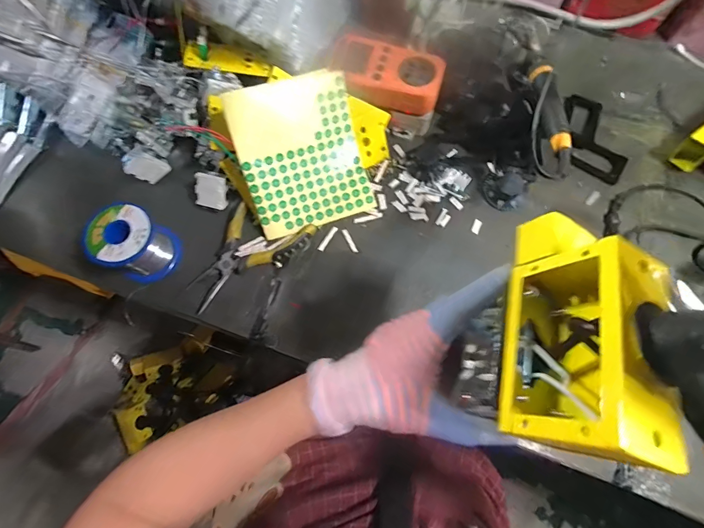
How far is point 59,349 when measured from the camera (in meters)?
1.181

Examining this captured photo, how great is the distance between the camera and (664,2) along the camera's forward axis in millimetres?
450

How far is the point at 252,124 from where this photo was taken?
0.366 meters

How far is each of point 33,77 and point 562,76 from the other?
663mm

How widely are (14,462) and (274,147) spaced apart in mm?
1372

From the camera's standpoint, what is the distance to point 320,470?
41.0 cm

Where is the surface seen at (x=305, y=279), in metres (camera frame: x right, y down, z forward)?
(-0.051, 0.017, 0.396)

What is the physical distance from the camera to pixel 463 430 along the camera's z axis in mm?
233

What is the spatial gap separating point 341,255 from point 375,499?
249mm

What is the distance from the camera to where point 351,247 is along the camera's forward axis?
40.3 cm

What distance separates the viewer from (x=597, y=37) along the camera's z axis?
508 millimetres

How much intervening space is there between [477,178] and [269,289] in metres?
0.277

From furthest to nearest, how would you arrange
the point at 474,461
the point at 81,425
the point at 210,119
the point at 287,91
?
1. the point at 81,425
2. the point at 474,461
3. the point at 210,119
4. the point at 287,91

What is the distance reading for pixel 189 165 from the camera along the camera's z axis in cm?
46.1

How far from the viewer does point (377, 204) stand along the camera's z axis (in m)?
0.416

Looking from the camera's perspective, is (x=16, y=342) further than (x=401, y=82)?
Yes

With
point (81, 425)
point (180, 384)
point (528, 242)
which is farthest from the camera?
point (81, 425)

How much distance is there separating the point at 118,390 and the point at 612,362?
1365 mm

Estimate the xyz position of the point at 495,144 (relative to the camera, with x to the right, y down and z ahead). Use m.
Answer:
(0.174, -0.145, 0.436)

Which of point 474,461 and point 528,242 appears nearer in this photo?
point 528,242

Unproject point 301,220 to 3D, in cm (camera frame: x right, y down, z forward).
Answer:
(-5.8, -4.9, 41.1)

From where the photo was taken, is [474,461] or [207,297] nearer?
[207,297]

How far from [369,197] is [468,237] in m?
0.121
